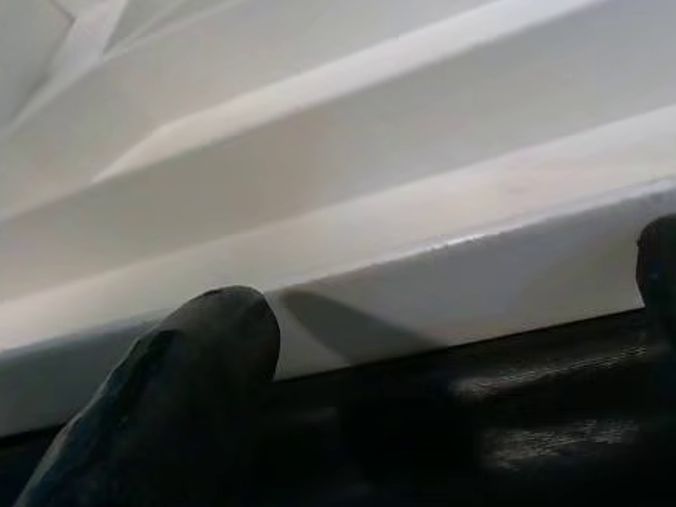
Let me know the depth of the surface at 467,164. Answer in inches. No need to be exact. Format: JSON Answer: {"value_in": 5}
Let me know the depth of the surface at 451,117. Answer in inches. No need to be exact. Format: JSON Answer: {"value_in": 5}
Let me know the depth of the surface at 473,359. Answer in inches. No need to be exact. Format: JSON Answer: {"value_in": 5}
